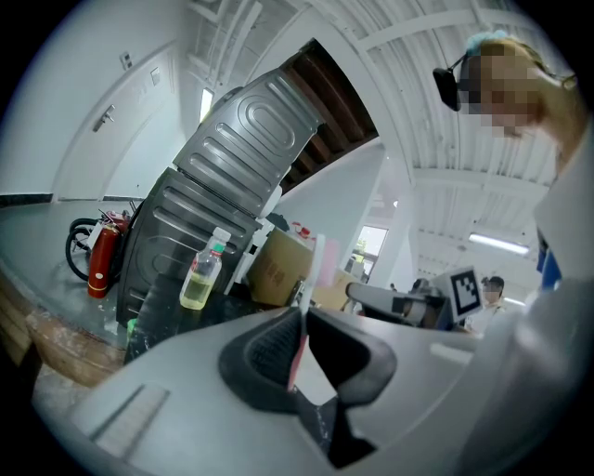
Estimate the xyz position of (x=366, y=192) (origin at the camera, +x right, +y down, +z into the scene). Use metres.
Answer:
(0.698, -0.477, 1.346)

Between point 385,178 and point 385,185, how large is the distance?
178 millimetres

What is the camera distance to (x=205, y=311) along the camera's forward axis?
0.951 feet

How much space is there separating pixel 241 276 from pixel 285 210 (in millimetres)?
1316

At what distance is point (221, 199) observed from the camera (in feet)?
1.892

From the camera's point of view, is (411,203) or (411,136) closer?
(411,136)

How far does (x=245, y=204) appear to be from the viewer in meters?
0.648

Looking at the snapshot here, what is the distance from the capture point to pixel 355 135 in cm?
144.0

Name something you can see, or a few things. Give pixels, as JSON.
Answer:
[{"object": "toothbrush", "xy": [316, 269]}]

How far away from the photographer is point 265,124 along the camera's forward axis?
23.43 inches

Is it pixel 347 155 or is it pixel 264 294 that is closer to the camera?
pixel 264 294

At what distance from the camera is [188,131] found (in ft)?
8.165

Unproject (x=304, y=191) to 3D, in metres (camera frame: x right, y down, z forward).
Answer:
(0.086, -0.734, 2.099)

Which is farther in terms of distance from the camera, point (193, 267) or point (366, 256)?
point (366, 256)

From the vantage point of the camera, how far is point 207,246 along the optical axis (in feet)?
0.959

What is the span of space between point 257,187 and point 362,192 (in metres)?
1.152

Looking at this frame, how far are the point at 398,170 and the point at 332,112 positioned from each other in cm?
112.6

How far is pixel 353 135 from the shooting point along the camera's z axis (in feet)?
4.788
